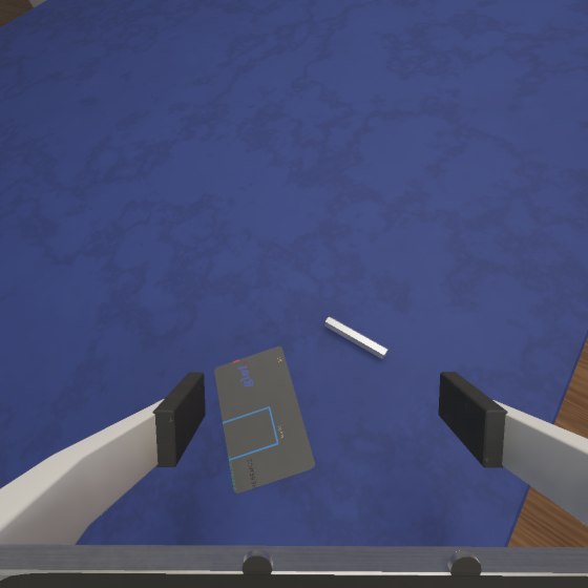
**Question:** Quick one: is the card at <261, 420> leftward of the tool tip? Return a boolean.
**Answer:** true

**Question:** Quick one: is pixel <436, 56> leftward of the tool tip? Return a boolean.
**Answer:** false

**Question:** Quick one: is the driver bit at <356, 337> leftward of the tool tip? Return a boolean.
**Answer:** false

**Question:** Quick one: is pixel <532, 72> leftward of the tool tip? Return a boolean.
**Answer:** false

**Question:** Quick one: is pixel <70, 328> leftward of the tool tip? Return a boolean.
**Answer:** true

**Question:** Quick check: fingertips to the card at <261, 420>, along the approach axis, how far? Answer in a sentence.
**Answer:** Counting only the direction the gripper points, the card at <261, 420> is ahead of the jaw tips by 7.5 centimeters.

